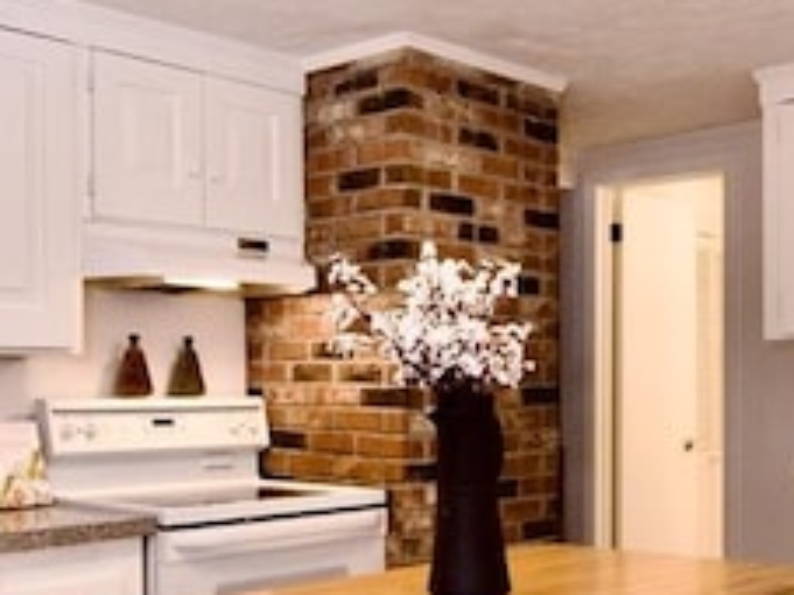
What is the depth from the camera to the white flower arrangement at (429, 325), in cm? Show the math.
Edges: (331, 325), (532, 325)
Real span across the view ≈ 30.2 cm
Apparent span = 532 − 331 = 201 px
Focal length ≈ 1230 px
Depth = focal length × real span ÷ apparent span = 1230 × 30.2 ÷ 201 = 184.8 cm
